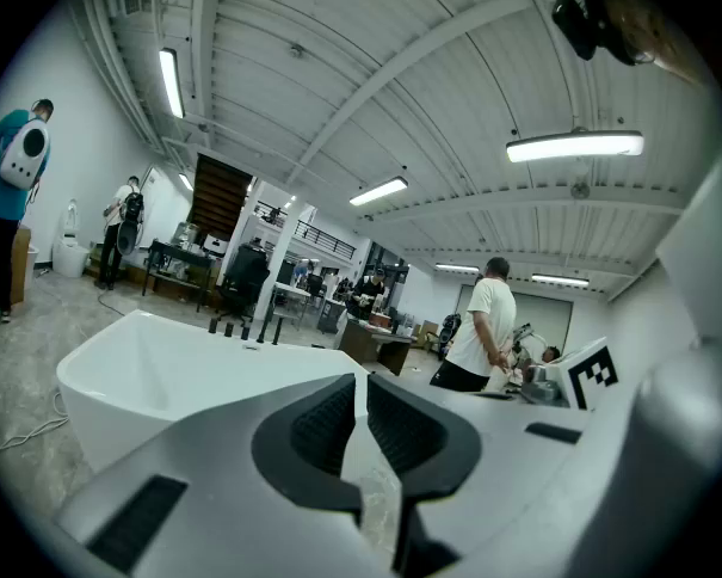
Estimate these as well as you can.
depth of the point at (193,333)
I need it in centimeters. 80.3 centimeters
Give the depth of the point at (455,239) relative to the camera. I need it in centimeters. 372.9 centimeters
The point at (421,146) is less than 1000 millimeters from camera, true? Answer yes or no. no
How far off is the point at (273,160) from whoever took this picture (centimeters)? 272.8 centimeters
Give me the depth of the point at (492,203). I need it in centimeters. 196.4 centimeters
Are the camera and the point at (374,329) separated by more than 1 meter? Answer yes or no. yes
